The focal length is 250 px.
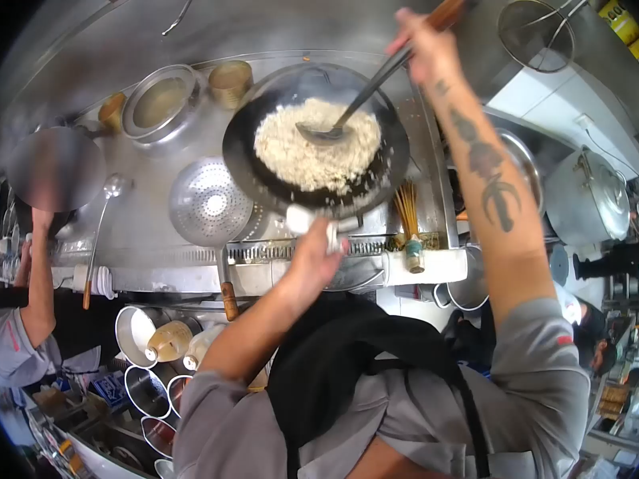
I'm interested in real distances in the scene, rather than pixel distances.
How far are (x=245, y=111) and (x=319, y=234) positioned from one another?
1.301 feet

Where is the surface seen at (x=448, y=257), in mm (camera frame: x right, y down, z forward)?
(394, 53, 675)

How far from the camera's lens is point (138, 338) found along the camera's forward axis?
0.579m

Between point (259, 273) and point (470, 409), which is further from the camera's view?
point (259, 273)

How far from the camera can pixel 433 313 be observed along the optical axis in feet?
4.552

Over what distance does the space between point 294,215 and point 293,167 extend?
21.6 centimetres

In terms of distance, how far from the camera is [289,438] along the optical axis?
0.571 ft

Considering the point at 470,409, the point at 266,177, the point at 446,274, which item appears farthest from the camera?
the point at 446,274

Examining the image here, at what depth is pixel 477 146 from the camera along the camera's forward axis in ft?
0.750

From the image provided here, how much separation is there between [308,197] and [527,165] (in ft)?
2.400

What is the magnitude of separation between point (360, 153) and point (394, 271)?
0.329 metres

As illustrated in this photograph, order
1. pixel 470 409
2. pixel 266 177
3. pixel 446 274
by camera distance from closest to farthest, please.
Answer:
pixel 470 409 → pixel 266 177 → pixel 446 274

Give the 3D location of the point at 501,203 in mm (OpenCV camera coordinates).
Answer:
(211, -43, 226)

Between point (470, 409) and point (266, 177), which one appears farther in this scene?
point (266, 177)

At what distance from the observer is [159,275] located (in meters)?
0.633

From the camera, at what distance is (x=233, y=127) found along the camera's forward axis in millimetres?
512

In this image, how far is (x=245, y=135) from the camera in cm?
55.1

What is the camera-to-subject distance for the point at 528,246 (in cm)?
21.0

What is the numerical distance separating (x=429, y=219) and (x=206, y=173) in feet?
2.429

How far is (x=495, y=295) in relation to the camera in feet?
0.792

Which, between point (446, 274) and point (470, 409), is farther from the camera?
point (446, 274)

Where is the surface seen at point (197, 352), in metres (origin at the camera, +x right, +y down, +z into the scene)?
(-0.256, 0.232, 0.424)

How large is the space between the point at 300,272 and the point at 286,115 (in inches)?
18.94
